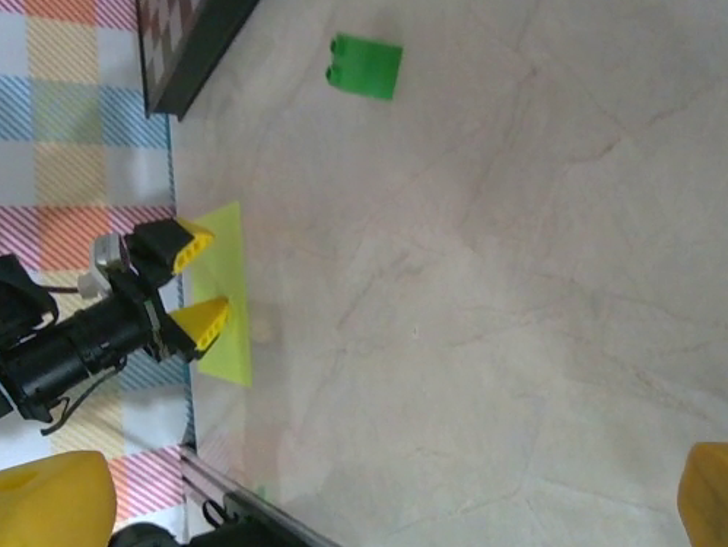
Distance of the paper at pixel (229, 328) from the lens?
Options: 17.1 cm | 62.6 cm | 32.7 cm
62.6 cm
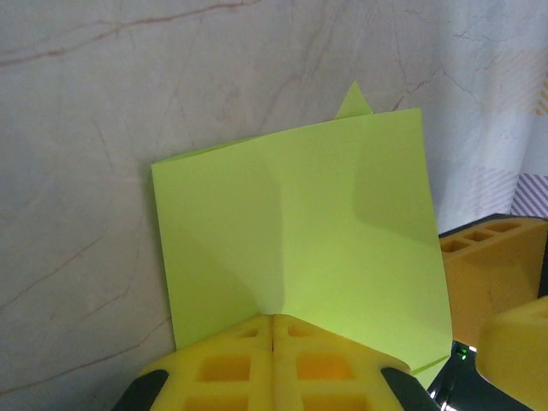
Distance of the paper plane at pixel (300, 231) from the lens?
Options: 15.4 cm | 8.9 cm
8.9 cm
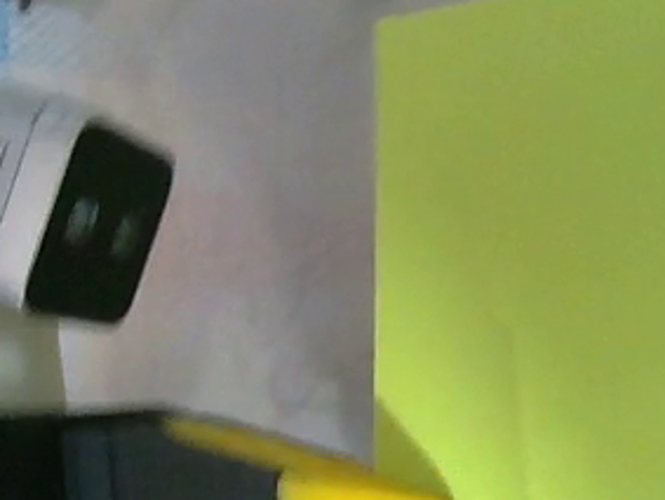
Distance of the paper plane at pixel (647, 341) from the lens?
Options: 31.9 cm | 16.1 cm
16.1 cm
